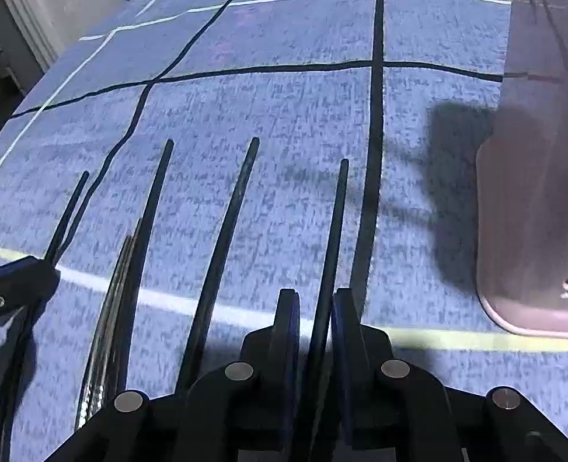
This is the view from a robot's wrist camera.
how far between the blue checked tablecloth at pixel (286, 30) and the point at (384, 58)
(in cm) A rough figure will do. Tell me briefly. 9 cm
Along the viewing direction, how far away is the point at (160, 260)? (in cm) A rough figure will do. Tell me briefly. The point at (160, 260) sits about 16 cm away.
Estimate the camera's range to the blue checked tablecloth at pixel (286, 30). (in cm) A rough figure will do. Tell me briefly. That's 25 cm.
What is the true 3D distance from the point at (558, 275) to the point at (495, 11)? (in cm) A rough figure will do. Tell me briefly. Estimated: 27 cm.
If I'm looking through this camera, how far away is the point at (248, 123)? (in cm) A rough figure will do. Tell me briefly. 19 cm or so.
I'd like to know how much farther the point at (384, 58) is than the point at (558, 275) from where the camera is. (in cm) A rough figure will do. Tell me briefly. By about 12 cm.
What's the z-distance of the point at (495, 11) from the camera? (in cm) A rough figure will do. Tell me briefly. Maybe 22 cm.
